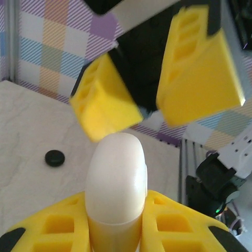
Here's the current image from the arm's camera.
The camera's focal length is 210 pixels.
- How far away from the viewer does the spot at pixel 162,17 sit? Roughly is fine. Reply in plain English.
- It's roughly 0.14 metres from the lens.
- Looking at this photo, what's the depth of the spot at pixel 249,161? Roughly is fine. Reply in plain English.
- About 0.41 metres.
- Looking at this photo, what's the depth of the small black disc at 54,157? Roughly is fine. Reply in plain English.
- About 0.49 metres.
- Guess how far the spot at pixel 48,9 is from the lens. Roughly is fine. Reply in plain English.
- Approximately 0.70 metres.
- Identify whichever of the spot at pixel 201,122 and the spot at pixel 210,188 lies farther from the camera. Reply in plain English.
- The spot at pixel 201,122, I'd say.
